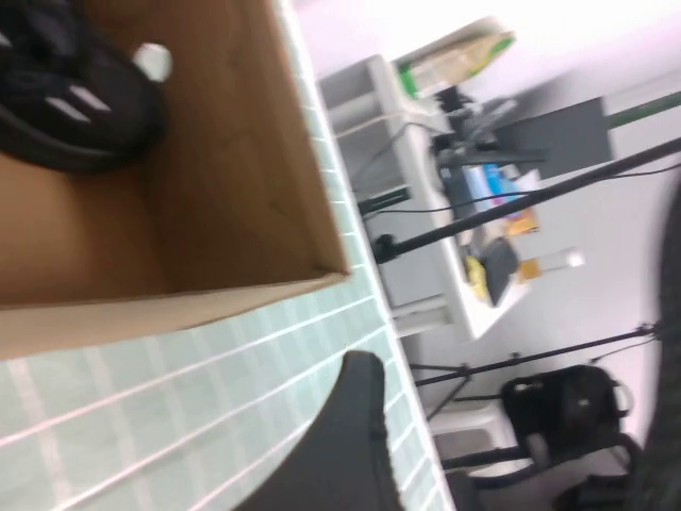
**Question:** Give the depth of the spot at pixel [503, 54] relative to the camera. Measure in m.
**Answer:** 1.377 m.

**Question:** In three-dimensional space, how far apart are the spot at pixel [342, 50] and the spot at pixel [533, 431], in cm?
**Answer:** 138.0 cm.

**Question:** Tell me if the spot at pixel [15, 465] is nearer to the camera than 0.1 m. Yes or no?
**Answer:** No.

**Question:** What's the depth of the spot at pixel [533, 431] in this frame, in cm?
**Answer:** 200.6 cm.

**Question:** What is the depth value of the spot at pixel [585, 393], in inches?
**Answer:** 76.2 in.

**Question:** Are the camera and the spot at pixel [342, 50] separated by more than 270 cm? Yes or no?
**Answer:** No.

